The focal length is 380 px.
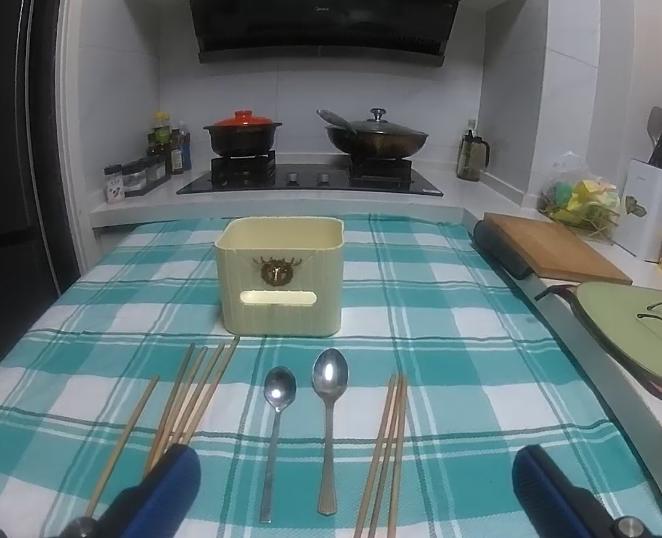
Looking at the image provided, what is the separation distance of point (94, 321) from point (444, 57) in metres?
1.434

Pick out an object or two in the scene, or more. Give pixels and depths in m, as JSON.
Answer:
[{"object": "wooden cutting board", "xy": [551, 249], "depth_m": 0.628}, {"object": "spoons", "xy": [328, 429], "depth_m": 0.347}, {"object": "red-lidded pot", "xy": [241, 134], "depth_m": 1.085}, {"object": "lidded wok", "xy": [376, 135], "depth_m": 1.036}, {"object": "holder", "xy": [280, 274], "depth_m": 0.452}]

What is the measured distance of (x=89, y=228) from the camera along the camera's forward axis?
0.919m

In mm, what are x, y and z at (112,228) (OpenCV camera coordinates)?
(-620, -137, 951)

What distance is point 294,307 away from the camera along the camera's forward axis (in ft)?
1.562

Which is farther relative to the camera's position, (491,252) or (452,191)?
(452,191)

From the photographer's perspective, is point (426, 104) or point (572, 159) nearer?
point (572, 159)

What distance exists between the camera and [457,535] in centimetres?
23.4

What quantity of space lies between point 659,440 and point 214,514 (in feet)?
1.432

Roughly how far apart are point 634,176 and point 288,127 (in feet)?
3.887

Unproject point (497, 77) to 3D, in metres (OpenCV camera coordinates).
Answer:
(0.576, -0.722, 1.155)

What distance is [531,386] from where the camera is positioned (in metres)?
0.402

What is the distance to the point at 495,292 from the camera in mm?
634

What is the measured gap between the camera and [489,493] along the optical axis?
0.270 metres

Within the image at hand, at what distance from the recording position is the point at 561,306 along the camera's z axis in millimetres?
478

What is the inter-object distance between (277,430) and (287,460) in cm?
3.8

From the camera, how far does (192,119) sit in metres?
1.368

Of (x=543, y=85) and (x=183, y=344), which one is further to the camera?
(x=543, y=85)
